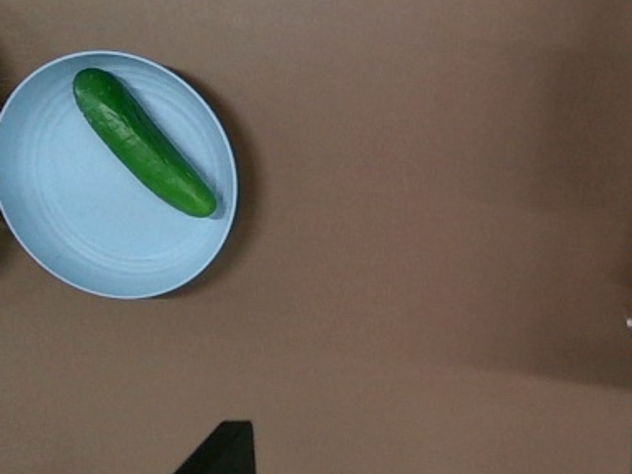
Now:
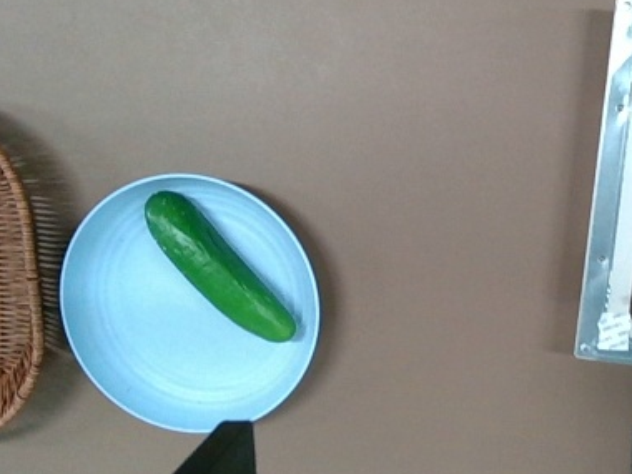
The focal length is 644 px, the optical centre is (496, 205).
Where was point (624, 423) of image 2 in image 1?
[520, 309]
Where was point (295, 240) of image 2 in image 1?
[216, 122]
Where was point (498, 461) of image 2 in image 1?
[403, 340]
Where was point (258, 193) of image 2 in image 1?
[182, 75]
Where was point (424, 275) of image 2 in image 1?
[339, 162]
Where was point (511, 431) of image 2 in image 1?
[416, 313]
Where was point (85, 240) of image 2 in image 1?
[15, 112]
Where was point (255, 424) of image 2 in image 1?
[175, 295]
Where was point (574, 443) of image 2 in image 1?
[474, 326]
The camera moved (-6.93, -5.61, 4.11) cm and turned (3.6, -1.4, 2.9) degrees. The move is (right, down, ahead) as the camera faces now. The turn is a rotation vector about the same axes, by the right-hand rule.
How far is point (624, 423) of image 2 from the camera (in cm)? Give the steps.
In image 1: (520, 309)
Lens distortion: small
Corrected for the turn = (520, 309) rotated by (-3.6, 1.4, -2.9) degrees = (543, 349)
Parallax in x = 543 - 624 = -81 px
Pixels from centre = 543 - 496 = 47 px
Depth = (focal length × move right - pixels from centre × move ahead) / parallax = (644 × (-6.93) - 47 × 4.11) / (-81) = (-4462.92 - 193.17) / (-81) = -4656.09 / (-81) = 57.5 cm
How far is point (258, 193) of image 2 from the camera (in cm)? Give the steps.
In image 1: (182, 75)
Lens distortion: small
Corrected for the turn = (182, 75) rotated by (-3.6, 1.4, -2.9) degrees = (199, 133)
Parallax in y = 133 - 193 = -60 px
Pixels from centre = 133 - 205 = -72 px
Depth = (focal length × move down - pixels from centre × move ahead) / parallax = (644 × (-5.61) - (-72) × 4.11) / (-60) = (-3612.84 - (-295.92)) / (-60) = -3316.92 / (-60) = 55.3 cm
